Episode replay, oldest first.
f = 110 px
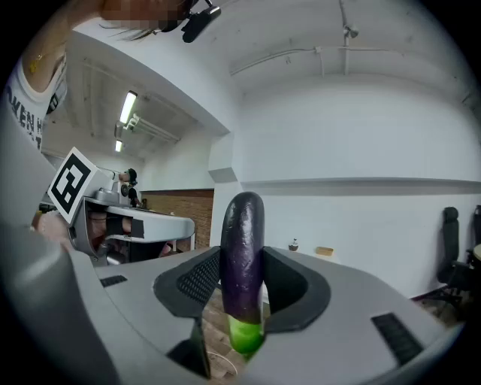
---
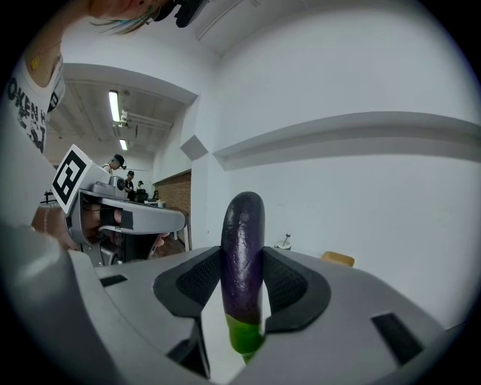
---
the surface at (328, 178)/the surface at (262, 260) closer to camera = the surface at (262, 260)
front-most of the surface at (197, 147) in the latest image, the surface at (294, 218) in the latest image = the surface at (294, 218) in the latest image
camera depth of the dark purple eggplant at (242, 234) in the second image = 0.10 metres
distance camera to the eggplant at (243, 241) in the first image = 0.10 metres
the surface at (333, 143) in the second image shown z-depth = 0.52 metres
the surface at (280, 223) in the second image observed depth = 0.75 metres
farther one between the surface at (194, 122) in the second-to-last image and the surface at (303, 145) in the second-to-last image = the surface at (194, 122) in the second-to-last image
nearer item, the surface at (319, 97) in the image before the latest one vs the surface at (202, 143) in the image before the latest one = the surface at (319, 97) in the image before the latest one
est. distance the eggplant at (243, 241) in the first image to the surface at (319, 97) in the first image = 1.91 metres
